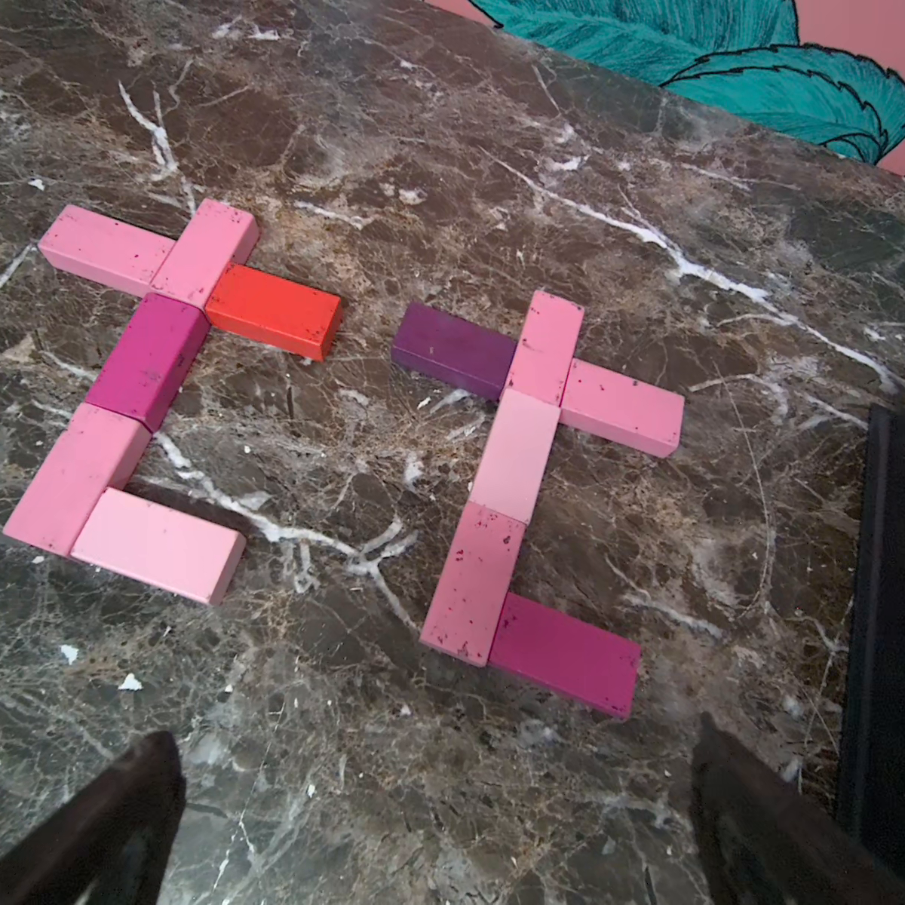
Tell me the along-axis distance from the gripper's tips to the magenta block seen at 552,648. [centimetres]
Approximately 9.5 cm.
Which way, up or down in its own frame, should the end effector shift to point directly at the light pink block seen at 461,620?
Move the gripper down.
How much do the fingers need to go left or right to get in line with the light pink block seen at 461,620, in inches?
Just about 0.4 in to the right.
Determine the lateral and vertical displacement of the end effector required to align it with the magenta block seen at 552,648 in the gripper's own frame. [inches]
Shift 1.9 in to the right and 2.8 in down.
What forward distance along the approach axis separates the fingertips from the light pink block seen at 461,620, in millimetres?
It's 100 mm.
